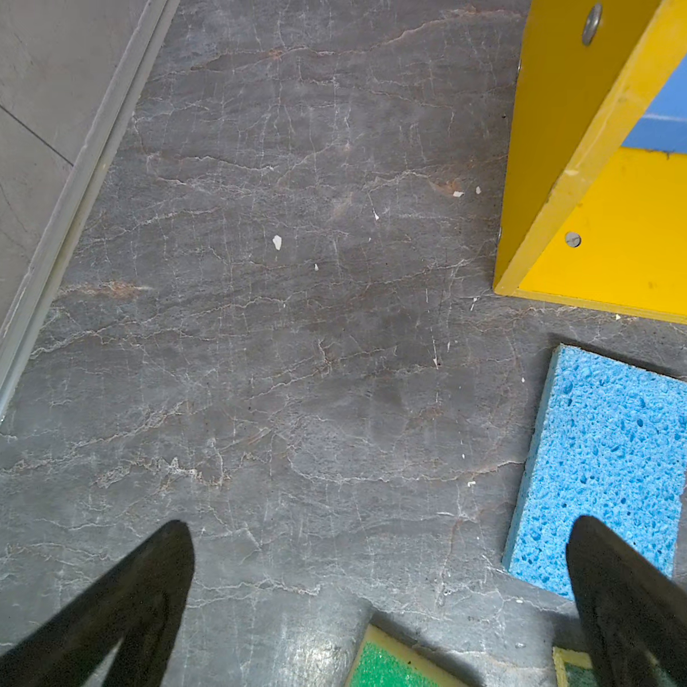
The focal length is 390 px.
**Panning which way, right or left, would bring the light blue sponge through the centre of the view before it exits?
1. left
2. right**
2

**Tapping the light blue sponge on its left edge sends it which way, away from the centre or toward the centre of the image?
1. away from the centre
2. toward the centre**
1

